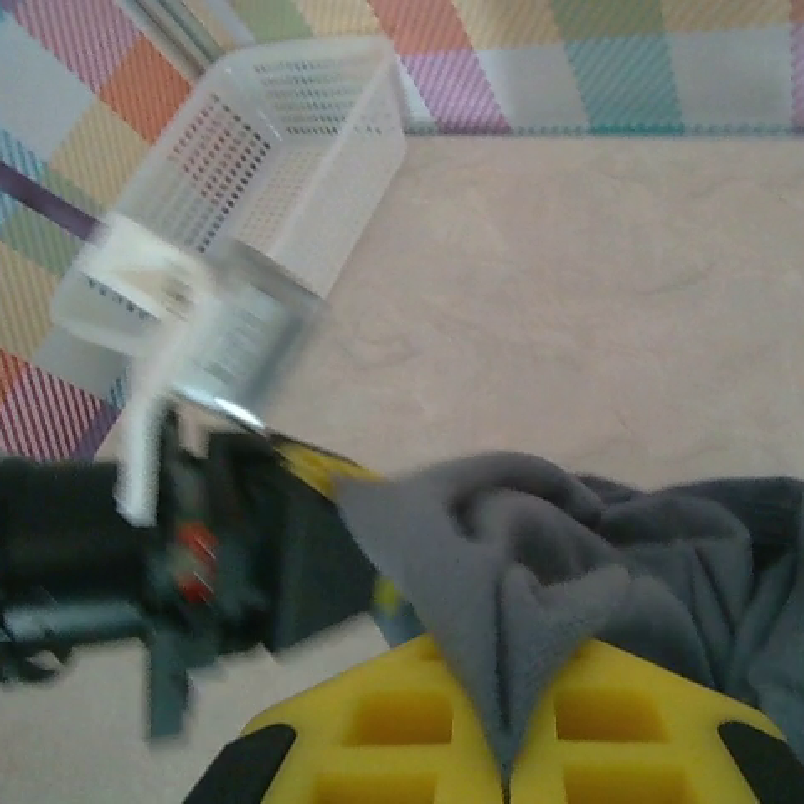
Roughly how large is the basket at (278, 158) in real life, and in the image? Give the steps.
Actual size ≈ 24.2 cm
Edges: (229, 235), (338, 37)
Apparent size = √((338 - 229)² + (235 - 37)²) = 226 px
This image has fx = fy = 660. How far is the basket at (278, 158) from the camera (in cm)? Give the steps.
Depth = focal length × actual size / apparent size = 660 × 24.2 / 226 = 70.7 cm
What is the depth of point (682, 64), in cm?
50.4
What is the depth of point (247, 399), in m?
0.18
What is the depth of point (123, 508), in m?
0.18
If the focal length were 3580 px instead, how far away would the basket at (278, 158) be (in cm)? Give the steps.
Depth = focal length × actual size / apparent size = 3580 × 24.2 / 226 = 383.3 cm
